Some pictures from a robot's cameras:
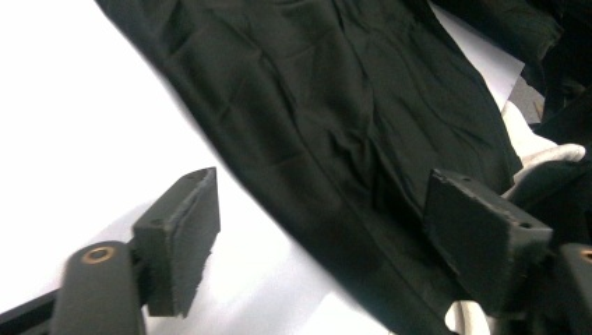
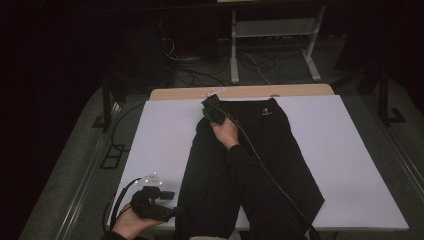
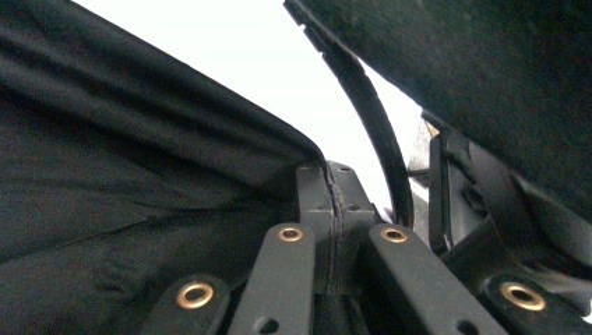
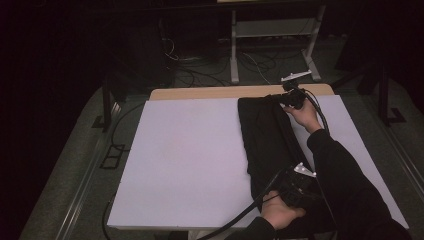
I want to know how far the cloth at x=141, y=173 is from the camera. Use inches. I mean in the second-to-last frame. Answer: 4.4 in.
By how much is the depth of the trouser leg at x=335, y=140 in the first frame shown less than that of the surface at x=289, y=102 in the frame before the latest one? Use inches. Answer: 1.2 in.
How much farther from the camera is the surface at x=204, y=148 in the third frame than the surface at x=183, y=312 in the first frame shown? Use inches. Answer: 2.2 in.
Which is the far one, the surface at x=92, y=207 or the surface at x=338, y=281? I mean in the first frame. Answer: The surface at x=338, y=281.
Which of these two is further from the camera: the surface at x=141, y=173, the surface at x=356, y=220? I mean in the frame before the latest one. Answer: The surface at x=141, y=173.
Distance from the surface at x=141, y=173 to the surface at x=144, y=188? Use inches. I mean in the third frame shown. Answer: 0.2 in.
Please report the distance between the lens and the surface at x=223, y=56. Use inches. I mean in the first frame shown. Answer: 5.2 in.
